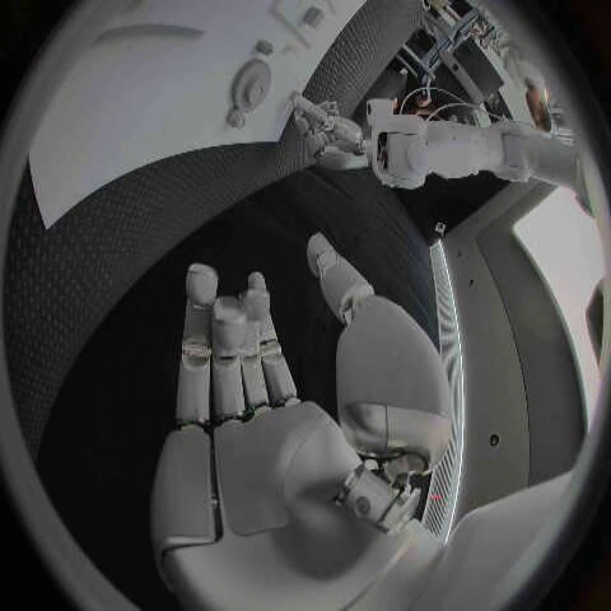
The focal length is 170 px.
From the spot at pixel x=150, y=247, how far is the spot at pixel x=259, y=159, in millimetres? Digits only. 252
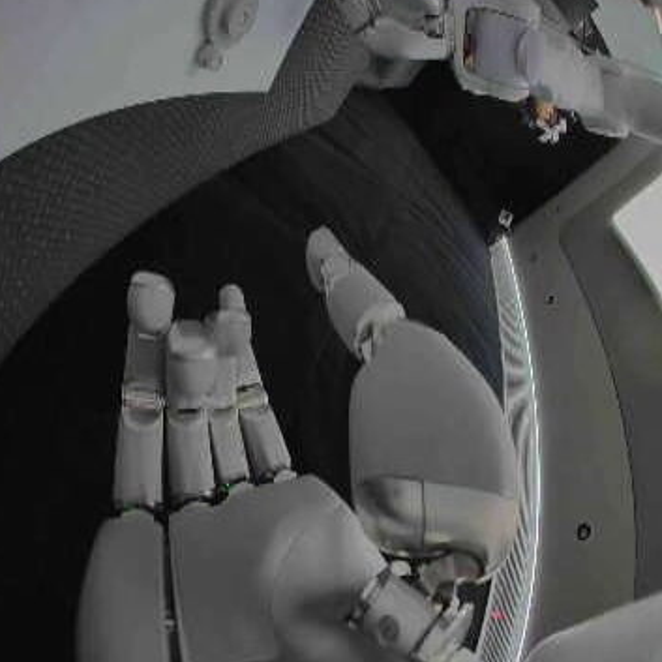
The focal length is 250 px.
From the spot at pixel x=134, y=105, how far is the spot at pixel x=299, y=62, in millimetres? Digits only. 291
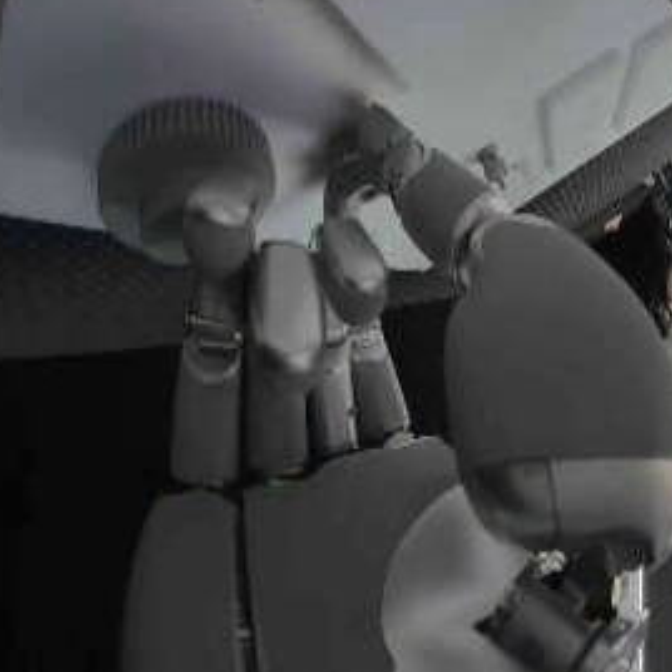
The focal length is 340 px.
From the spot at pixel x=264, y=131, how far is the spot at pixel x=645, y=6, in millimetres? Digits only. 170
